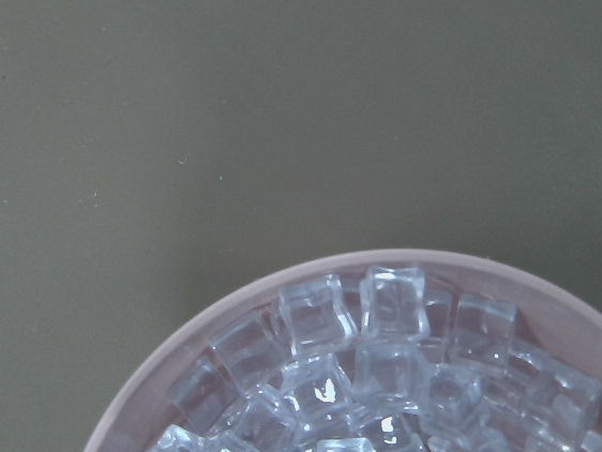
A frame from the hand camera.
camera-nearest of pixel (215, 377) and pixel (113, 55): pixel (215, 377)
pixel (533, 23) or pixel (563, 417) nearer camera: pixel (563, 417)
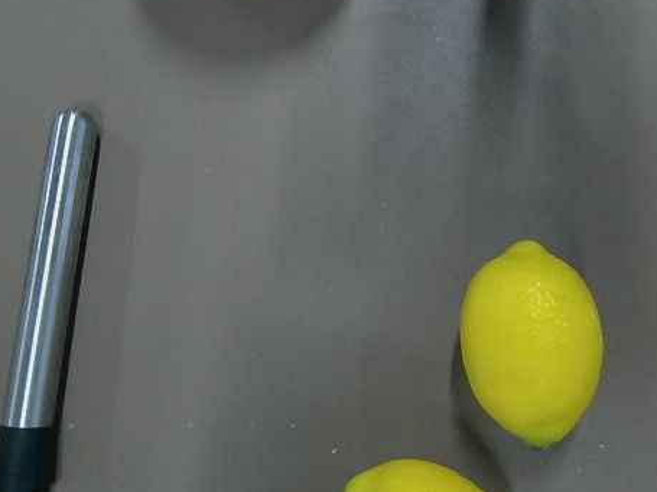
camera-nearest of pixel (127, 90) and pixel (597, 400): pixel (597, 400)
